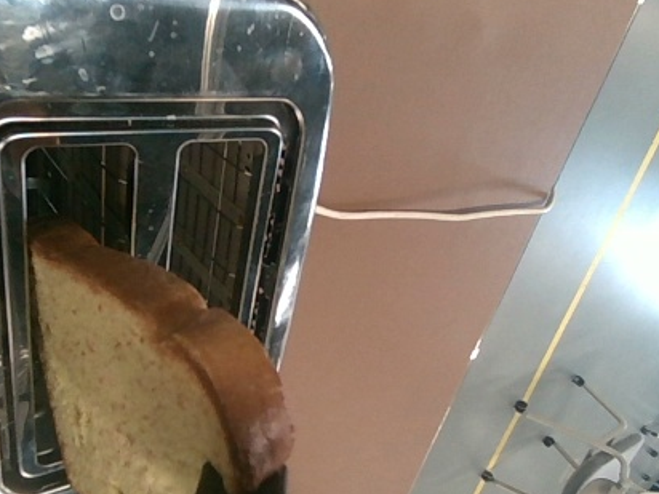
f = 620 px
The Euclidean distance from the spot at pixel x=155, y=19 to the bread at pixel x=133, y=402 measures 11.5 cm.
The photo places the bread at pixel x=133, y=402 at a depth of 16.8 cm.
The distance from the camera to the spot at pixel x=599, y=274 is 306.6 cm.
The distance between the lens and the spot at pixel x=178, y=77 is 20.1 cm.
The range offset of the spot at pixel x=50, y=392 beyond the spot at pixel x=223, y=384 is 9.0 cm.
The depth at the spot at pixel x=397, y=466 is 85.1 cm.
